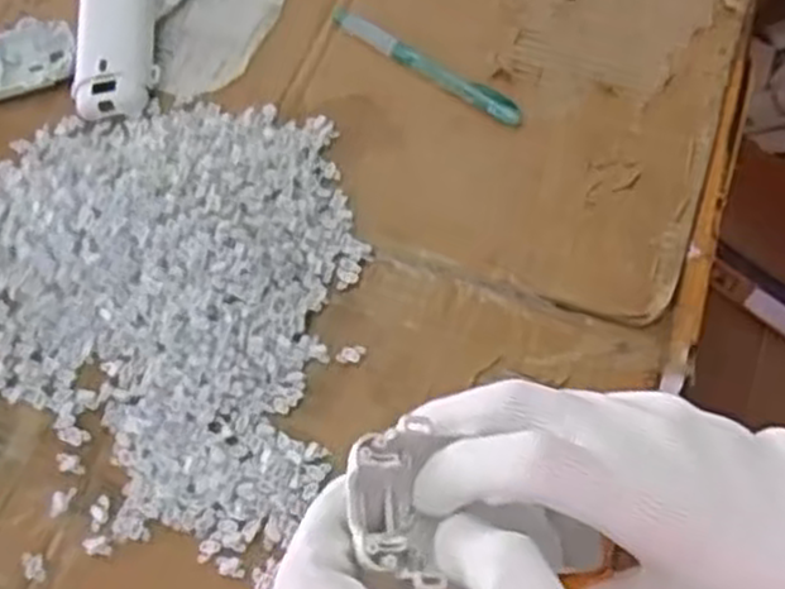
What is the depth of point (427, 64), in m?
0.532
